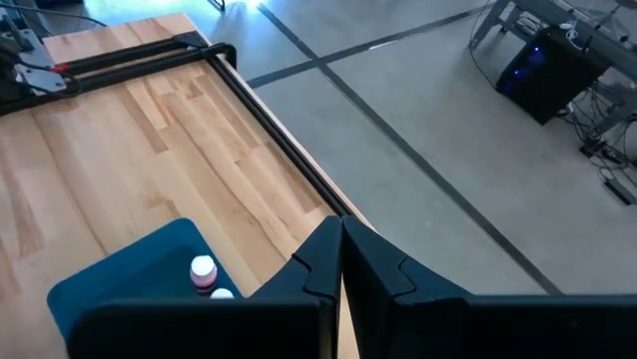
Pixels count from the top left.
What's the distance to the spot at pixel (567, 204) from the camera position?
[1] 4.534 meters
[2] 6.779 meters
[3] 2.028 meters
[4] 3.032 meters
3
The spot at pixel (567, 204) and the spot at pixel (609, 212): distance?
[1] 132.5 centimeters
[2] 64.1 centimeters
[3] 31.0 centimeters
3
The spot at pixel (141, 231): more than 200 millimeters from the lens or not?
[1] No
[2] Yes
2
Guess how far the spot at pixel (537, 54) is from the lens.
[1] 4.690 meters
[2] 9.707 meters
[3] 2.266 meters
3
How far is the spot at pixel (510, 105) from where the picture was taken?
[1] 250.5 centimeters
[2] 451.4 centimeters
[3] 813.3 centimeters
1
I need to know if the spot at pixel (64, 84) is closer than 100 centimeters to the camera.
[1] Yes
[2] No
1
